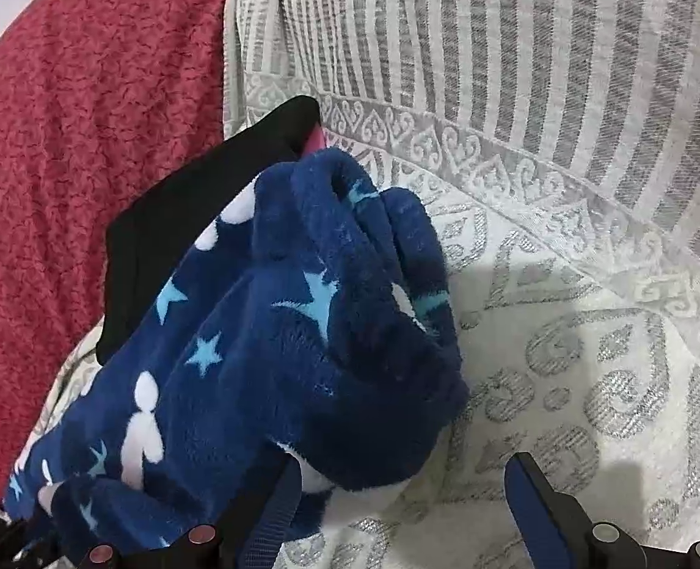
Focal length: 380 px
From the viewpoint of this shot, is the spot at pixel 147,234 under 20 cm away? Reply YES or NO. NO
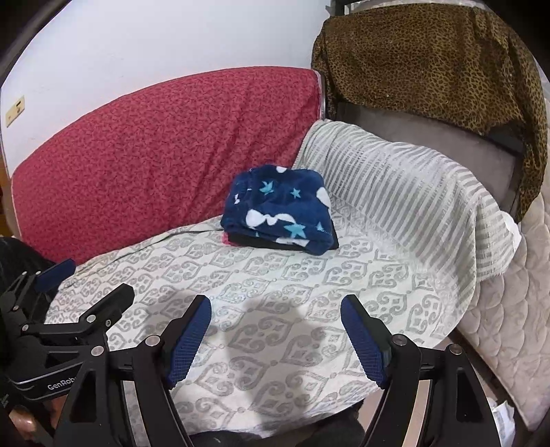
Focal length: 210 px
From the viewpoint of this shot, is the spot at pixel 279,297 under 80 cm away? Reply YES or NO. YES
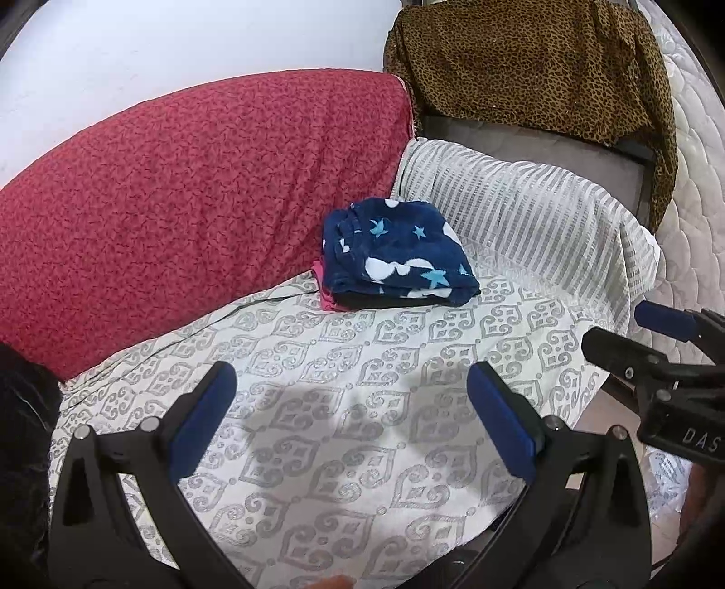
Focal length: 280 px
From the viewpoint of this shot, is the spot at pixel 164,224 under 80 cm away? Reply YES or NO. YES
